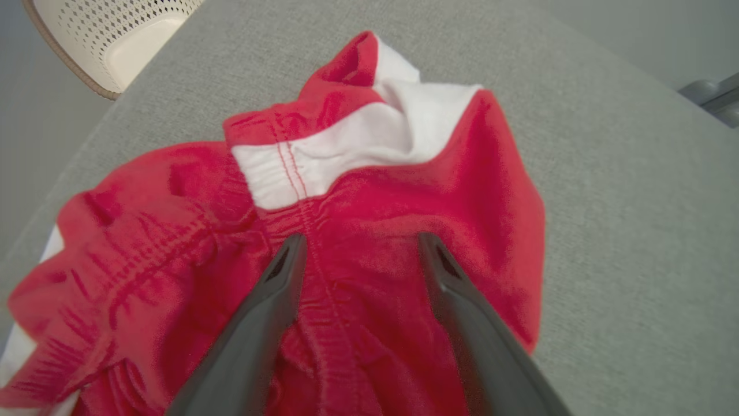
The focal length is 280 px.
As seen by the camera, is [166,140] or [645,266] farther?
[645,266]

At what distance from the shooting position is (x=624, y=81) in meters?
0.209

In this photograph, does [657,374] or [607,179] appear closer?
[657,374]

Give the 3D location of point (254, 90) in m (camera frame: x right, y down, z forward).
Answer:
(-0.061, -0.069, 0.149)

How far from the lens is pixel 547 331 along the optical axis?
0.451 feet

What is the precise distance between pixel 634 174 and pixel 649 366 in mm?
116

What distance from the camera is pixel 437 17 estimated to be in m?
0.187

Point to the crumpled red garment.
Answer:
(473, 185)

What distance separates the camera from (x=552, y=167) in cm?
16.5

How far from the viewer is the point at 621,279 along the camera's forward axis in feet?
0.503

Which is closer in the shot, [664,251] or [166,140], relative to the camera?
[166,140]

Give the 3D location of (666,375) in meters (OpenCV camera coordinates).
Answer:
(0.162, 0.084, 0.144)

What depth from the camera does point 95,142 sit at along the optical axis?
136 millimetres

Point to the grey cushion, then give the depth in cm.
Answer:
[635,231], 16.5 cm

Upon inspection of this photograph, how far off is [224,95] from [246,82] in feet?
0.044

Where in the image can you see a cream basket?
(116, 40)

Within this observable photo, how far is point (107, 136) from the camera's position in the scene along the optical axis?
13.7cm

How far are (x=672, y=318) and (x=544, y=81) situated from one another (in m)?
0.164

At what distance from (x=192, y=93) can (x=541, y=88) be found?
212 millimetres

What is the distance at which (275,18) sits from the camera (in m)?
0.165
